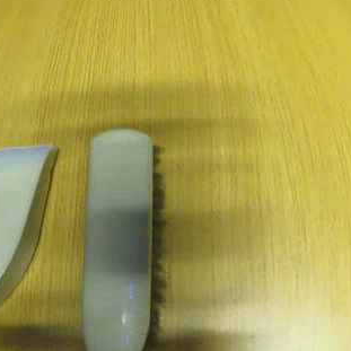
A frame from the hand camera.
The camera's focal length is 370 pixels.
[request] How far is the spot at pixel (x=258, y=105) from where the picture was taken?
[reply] 10.8 inches
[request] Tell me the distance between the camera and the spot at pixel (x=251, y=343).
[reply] 7.8 inches
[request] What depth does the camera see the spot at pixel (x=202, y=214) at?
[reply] 9.3 inches
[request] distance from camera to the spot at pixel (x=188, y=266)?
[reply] 8.7 inches
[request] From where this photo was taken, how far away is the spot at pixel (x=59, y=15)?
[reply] 13.1 inches
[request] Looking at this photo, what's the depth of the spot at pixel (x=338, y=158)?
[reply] 10.0 inches
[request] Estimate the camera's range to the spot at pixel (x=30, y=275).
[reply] 8.7 inches
